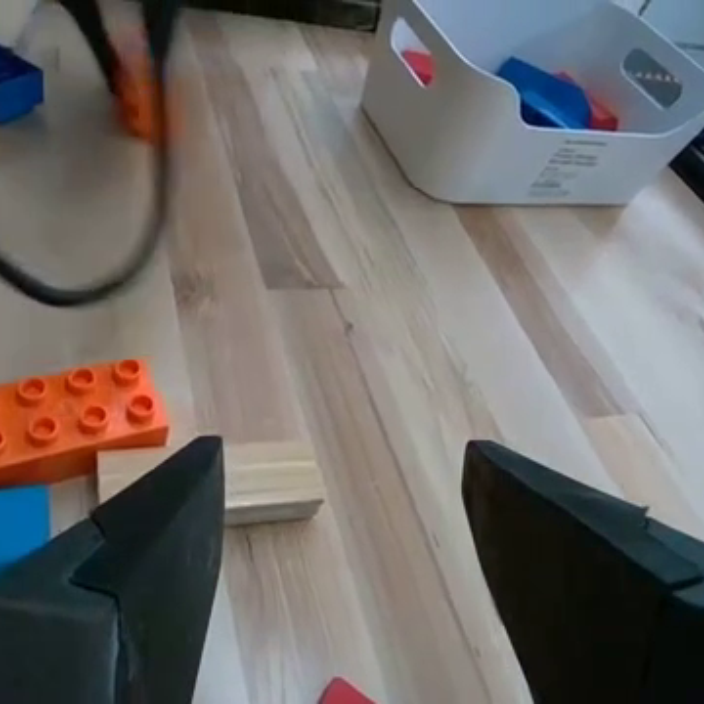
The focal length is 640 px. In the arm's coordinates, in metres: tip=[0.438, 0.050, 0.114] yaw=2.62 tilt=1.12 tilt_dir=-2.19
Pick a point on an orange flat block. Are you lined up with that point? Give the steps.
Orange flat block: at (61, 415)
Where the gripper would land if lowered vertically: (244, 671)
Gap right in the picture ≈ -0.069 m
Gap up in the picture ≈ 0.066 m
Picture right, in the arm's axes = (cos(yaw), sin(yaw)) = (cos(2.62), sin(2.62)) = (-0.867, 0.498)
Picture up, in the arm's axes = (-sin(yaw), cos(yaw)) = (-0.498, -0.867)
Move = gap right * picture right + gap up * picture up = -0.069 * (-0.867, 0.498) + 0.066 * (-0.498, -0.867) = (0.027, -0.092) m
Goal = tip + move = (0.438, 0.050) + (0.027, -0.092) = (0.465, -0.042) m
Distance to move = sqrt(0.027^2 + (-0.092)^2) = 0.096 m
Lined up (within 0.02 m)? 0.096 >= 0.02, so no
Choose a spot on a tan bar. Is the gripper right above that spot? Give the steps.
Tan bar: at (272, 478)
Where the gripper would land if lowered vertically: (244, 671)
Gap right in the picture ≈ 0.004 m
Gap up in the picture ≈ 0.058 m
Picture right, in the arm's axes = (cos(yaw), sin(yaw)) = (cos(2.62), sin(2.62)) = (-0.867, 0.498)
Picture up, in the arm's axes = (-sin(yaw), cos(yaw)) = (-0.498, -0.867)
Move = gap right * picture right + gap up * picture up = 0.004 * (-0.867, 0.498) + 0.058 * (-0.498, -0.867) = (-0.032, -0.048) m
Goal = tip + move = (0.438, 0.050) + (-0.032, -0.048) = (0.406, 0.002) m
Distance to move = sqrt((-0.032)^2 + (-0.048)^2) = 0.058 m
Lined up (within 0.02 m)? 0.058 >= 0.02, so no
